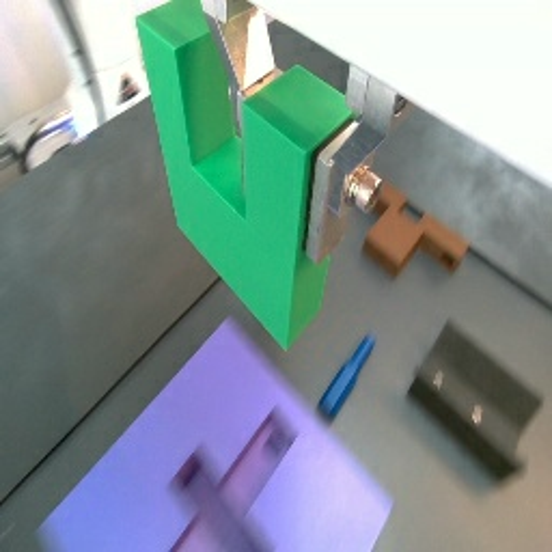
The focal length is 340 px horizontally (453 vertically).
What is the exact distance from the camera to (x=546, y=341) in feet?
1.515

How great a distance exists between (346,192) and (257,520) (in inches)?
10.73

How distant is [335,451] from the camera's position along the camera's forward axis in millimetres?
339

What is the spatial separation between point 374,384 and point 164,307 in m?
0.284

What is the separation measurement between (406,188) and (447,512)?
0.379 m

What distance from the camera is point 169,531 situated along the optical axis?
305 mm

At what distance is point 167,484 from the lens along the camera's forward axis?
1.060 feet

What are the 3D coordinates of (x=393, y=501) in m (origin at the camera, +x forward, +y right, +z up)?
(0.367, 0.136, -0.183)

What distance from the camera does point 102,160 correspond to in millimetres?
408

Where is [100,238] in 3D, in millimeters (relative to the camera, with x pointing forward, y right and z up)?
(408, -205, 37)

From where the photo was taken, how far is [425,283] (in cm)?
50.7

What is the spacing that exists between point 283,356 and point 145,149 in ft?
0.883

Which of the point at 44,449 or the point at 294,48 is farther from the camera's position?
the point at 294,48

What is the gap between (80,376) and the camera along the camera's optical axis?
1.306 feet

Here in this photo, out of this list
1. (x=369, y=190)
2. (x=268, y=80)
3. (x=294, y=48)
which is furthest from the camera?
(x=294, y=48)

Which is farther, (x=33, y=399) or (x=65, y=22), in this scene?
(x=65, y=22)

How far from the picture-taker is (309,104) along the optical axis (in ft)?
0.428

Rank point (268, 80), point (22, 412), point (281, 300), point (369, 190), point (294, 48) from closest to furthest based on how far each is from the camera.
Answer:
point (369, 190)
point (268, 80)
point (281, 300)
point (22, 412)
point (294, 48)

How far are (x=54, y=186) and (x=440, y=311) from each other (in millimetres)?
515

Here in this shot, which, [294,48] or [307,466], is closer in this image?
[307,466]

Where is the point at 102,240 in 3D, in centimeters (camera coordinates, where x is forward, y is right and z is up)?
(40.9, -20.3, 3.5)

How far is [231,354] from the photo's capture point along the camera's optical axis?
1.274ft

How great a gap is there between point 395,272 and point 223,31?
433mm
